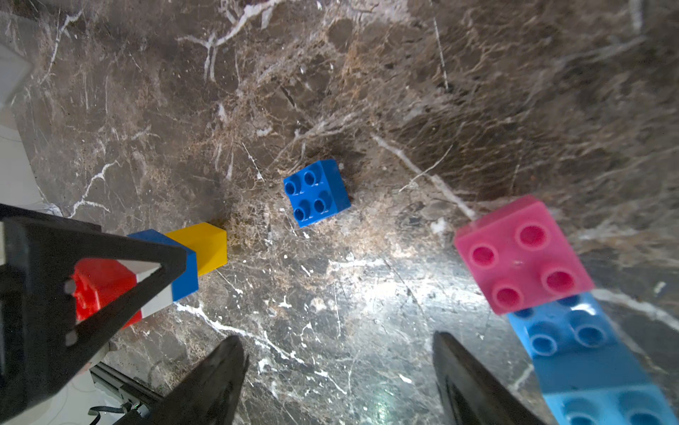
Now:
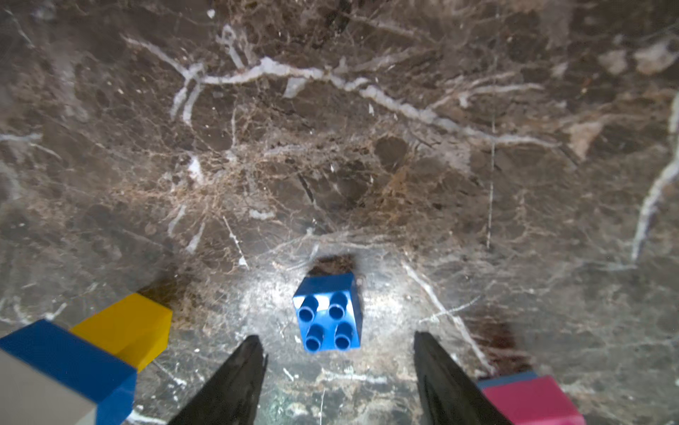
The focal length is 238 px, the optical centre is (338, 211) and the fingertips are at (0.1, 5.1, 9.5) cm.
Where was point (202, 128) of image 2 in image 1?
[221, 79]
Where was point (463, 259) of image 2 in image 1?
[426, 110]
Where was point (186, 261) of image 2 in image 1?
[228, 187]
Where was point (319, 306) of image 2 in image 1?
[300, 180]
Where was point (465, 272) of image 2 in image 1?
[431, 123]
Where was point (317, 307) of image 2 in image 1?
[298, 181]
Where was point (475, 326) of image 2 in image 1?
[455, 181]
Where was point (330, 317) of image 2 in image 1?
[307, 185]
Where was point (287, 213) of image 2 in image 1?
[279, 123]
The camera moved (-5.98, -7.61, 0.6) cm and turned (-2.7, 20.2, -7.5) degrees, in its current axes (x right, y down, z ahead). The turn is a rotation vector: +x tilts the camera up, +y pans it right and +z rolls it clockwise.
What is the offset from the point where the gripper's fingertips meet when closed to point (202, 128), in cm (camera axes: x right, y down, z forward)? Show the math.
Same point in image 1: (221, 79)
Lens distortion: small
Without the rotation = (221, 79) rotated by (2.7, -20.2, 7.5) degrees = (110, -3)
Shift in y = -3 - 128 = -131 px
Pixels from centre = -3 - 211 = -214 px
Depth = (focal length × move down - pixels from centre × move ahead) / shift = (238 × (-7.61) - (-214) × 0.6) / (-131) = (-1811.18 - (-128.4)) / (-131) = -1682.78 / (-131) = 12.8 cm
Right of the camera ≈ -7.3 cm
Down from the camera ≈ -4.2 cm
From the fingertips = (right, down, depth) - fingertips = (-7.3, -4.2, 12.8) - (0.1, 5.1, 9.5) = (-7.4, -9.3, 3.3) cm
Would the fingertips close on that exact spot? no
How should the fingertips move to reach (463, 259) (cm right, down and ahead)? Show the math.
Same point in image 1: (426, 110)
Lens distortion: small
Without the rotation = (426, 110) rotated by (2.7, -20.2, 7.5) degrees = (352, 111)
Shift in y = 111 - 259 = -148 px
Pixels from centre = 111 - 211 = -100 px
Depth = (focal length × move down - pixels from centre × move ahead) / shift = (238 × (-7.61) - (-100) × 0.6) / (-148) = (-1811.18 - (-60)) / (-148) = -1751.18 / (-148) = 11.8 cm
Right of the camera ≈ 6.2 cm
Down from the camera ≈ 2.2 cm
From the fingertips = (right, down, depth) - fingertips = (6.2, 2.2, 11.8) - (0.1, 5.1, 9.5) = (6.1, -2.9, 2.3) cm
Would the fingertips close on that exact spot? no
